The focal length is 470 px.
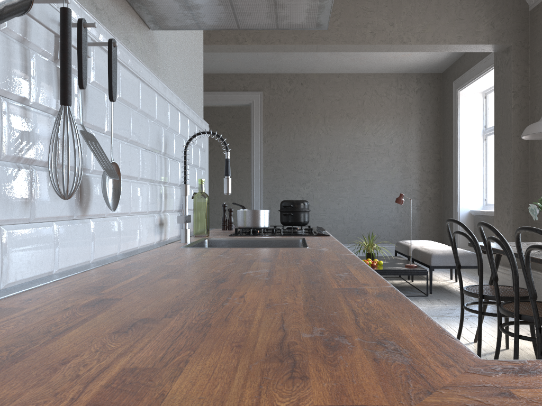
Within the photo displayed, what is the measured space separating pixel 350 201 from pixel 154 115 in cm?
663

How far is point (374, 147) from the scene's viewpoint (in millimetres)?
8236

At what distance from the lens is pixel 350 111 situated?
8232mm

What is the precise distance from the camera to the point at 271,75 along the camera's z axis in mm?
8241

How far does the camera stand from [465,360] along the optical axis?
0.48m

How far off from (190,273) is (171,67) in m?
1.42

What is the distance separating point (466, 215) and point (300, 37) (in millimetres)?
3975

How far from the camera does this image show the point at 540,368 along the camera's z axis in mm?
460

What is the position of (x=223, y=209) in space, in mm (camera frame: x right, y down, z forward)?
(-403, 39, 2795)

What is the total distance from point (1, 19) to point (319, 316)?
0.64 m

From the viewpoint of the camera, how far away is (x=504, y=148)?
538cm

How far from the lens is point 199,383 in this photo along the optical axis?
1.39 feet

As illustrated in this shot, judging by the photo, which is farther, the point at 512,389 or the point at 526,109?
the point at 526,109

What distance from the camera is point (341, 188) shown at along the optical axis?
8231 millimetres

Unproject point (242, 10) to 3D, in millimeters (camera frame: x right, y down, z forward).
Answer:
(-177, -695, 1690)

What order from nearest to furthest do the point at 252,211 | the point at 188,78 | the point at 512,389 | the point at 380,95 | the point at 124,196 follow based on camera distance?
the point at 512,389, the point at 124,196, the point at 252,211, the point at 188,78, the point at 380,95

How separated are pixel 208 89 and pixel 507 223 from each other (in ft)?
17.6

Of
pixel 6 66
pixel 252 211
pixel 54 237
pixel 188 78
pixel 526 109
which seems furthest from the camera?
pixel 526 109

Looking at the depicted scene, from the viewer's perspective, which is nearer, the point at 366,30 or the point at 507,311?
the point at 507,311

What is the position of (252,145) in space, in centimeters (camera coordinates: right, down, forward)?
(-68, -102, 822)

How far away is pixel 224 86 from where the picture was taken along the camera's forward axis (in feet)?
27.0

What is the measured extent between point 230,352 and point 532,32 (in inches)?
226

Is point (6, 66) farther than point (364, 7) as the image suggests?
No
